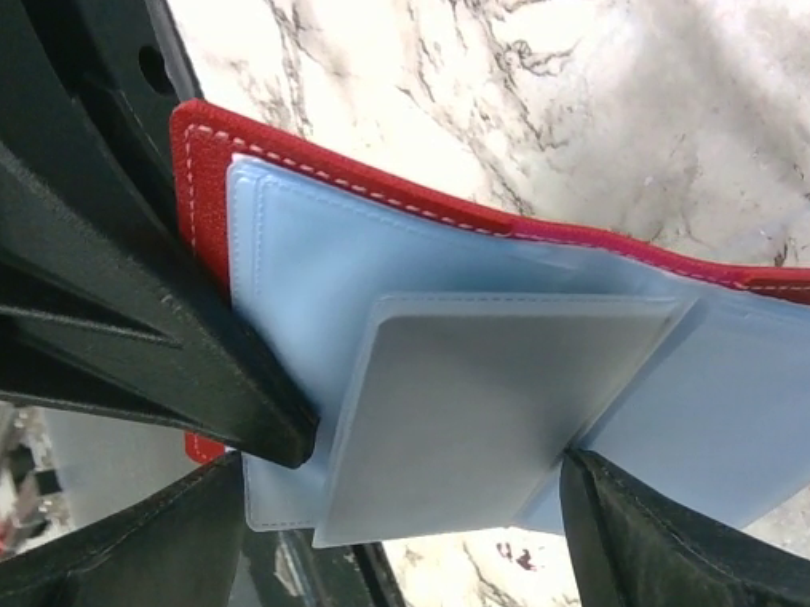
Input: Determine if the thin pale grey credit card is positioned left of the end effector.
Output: No.
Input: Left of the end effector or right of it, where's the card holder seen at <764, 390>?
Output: Right.
